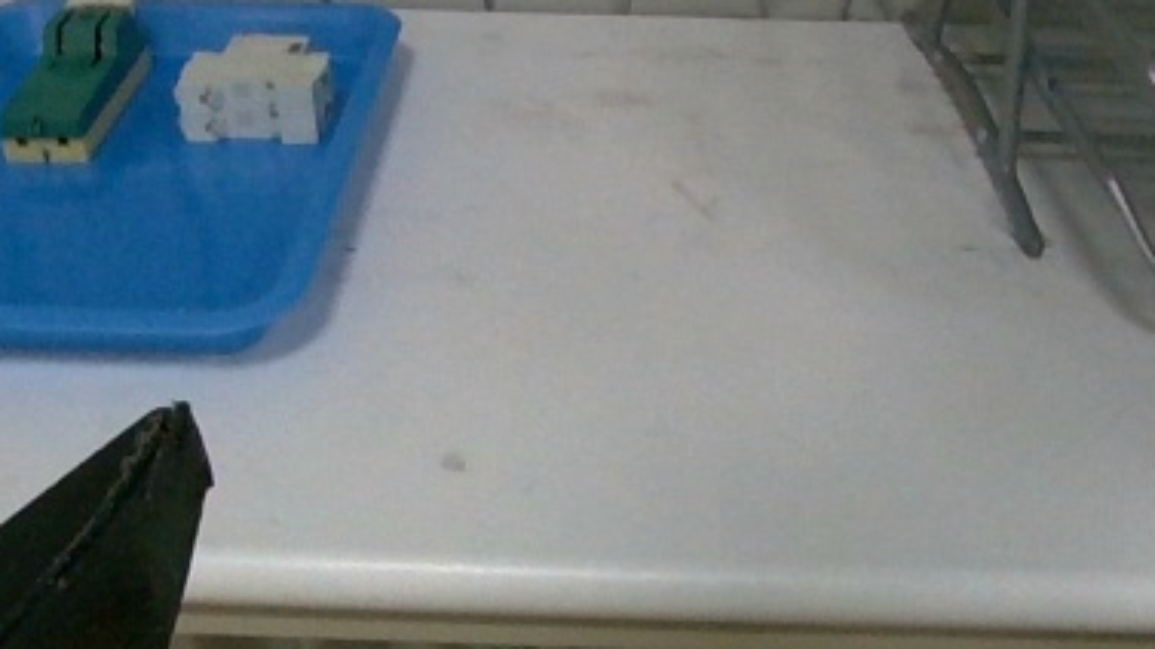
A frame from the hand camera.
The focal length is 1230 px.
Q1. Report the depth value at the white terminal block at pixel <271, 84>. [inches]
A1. Roughly 25.3in

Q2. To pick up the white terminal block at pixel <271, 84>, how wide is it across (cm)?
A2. Roughly 8.2cm

